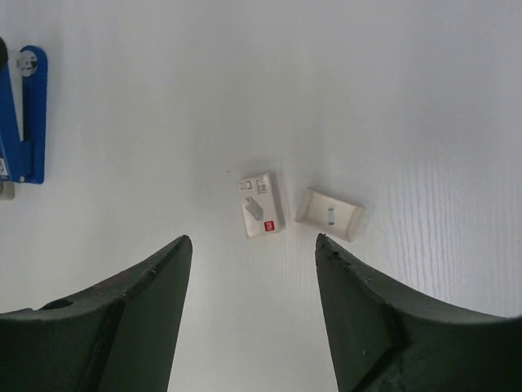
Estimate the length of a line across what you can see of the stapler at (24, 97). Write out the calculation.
Physical span ≈ 15.1 cm
Opposite edges: (24, 47), (24, 182)
Span in pixels = 182 − 47 = 135 px
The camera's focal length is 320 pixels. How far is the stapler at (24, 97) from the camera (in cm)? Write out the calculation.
Distance from the camera = focal length × physical span ÷ span in pixels = 320 × 15.1 ÷ 135 = 35.8 cm
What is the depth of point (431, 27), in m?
0.253
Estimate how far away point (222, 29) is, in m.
0.298
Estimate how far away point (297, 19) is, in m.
0.280
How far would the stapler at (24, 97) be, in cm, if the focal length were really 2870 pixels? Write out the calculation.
Distance from the camera = focal length × physical span ÷ span in pixels = 2870 × 15.1 ÷ 135 = 321.0 cm
